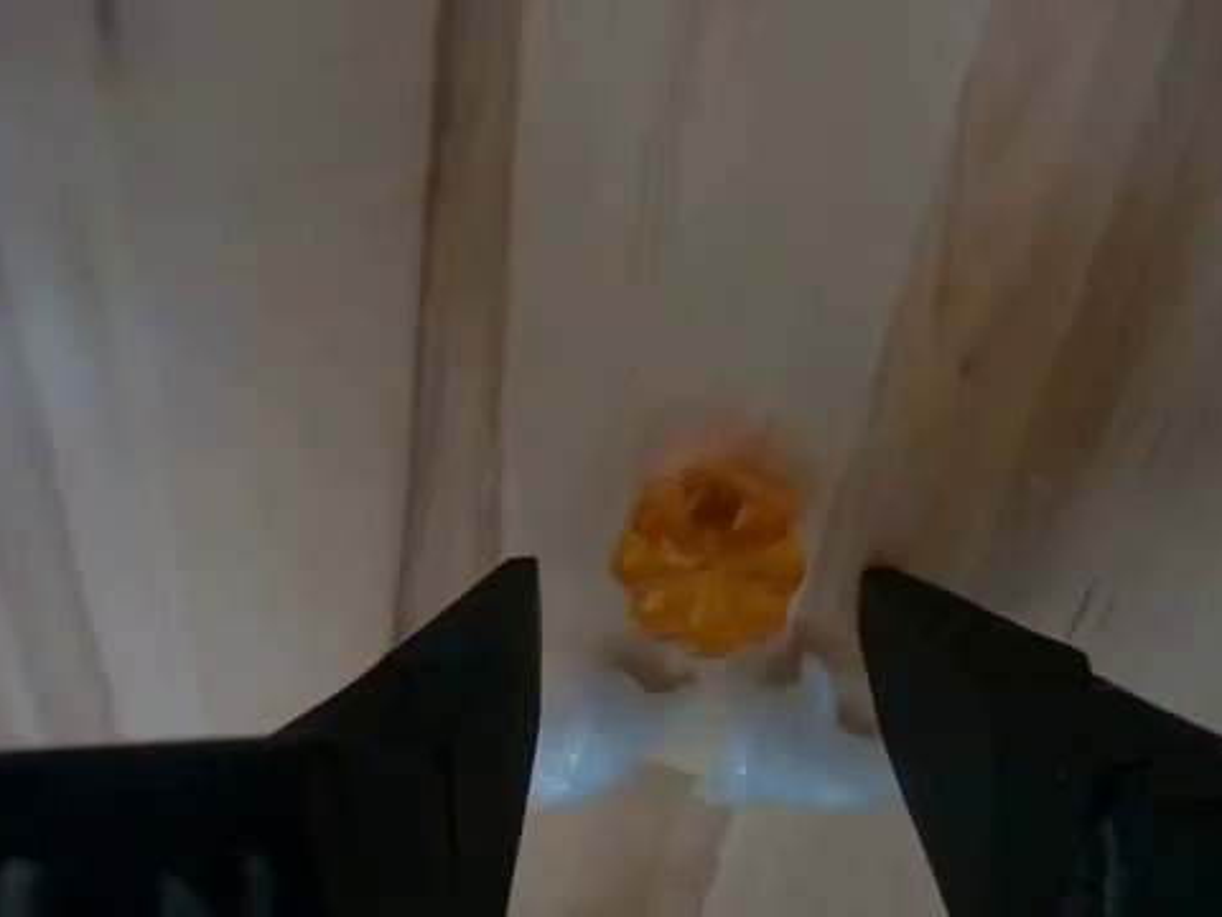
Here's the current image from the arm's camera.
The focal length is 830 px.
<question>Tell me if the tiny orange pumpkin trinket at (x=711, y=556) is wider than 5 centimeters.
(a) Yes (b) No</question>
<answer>b</answer>
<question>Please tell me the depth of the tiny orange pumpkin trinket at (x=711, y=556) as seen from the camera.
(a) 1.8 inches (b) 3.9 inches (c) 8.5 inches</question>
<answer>b</answer>
